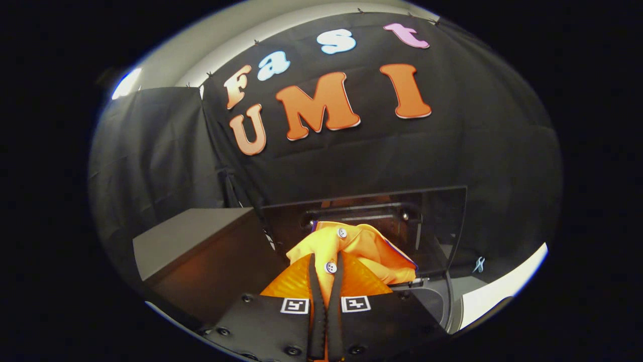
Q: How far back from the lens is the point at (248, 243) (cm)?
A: Around 31.8 centimetres.
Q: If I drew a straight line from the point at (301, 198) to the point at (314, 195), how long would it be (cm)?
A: I'd say 10.5 centimetres.
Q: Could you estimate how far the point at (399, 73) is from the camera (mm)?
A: About 490 millimetres.
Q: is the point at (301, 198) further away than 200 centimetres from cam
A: no
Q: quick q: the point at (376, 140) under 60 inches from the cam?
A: yes
